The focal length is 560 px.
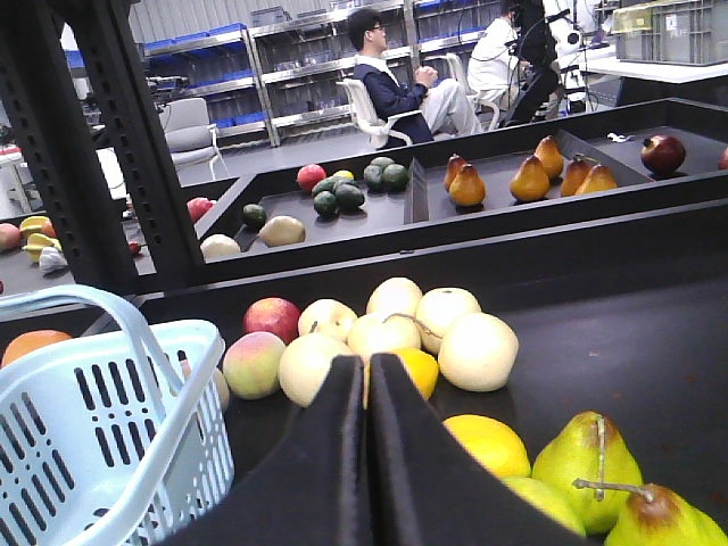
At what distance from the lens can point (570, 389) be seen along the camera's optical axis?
22.42 inches

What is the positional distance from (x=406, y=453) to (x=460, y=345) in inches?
20.03

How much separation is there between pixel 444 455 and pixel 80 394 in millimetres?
546

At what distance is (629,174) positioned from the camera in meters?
1.04

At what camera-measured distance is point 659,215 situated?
2.531 feet

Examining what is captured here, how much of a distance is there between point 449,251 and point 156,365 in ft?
1.64

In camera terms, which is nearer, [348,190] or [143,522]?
[143,522]

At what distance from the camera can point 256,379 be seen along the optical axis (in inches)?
25.14

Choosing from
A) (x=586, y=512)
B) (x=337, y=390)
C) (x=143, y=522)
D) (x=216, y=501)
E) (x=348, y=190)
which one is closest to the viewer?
(x=337, y=390)

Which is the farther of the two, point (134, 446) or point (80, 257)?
point (80, 257)

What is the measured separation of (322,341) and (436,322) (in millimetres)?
131

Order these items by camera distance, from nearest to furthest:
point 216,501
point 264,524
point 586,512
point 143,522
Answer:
1. point 264,524
2. point 143,522
3. point 586,512
4. point 216,501

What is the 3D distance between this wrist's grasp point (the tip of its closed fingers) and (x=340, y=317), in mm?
576

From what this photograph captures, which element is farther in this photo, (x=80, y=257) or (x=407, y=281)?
(x=80, y=257)

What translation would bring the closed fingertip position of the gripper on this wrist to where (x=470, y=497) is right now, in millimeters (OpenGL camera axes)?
(13, 1, 52)

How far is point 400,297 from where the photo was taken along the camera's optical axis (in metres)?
0.70

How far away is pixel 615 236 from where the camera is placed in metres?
0.78

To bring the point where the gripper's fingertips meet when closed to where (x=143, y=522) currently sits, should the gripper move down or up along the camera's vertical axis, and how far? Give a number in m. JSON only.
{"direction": "down", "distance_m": 0.131}

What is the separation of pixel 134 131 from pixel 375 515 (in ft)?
2.61

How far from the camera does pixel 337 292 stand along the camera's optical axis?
830mm

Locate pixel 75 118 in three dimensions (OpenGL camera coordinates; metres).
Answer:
(-0.429, 0.207, -0.847)

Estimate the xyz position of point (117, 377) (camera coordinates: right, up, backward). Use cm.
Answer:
(-23.4, -11.5, -54.2)

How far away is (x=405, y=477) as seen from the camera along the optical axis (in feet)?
0.24

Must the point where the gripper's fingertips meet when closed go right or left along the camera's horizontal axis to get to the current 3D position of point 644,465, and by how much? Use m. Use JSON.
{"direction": "right", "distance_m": 0.228}

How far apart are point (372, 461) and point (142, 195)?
799mm

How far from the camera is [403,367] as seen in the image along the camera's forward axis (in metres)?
0.11

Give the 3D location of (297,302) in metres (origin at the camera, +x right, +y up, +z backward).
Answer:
(-0.097, -0.068, -0.838)
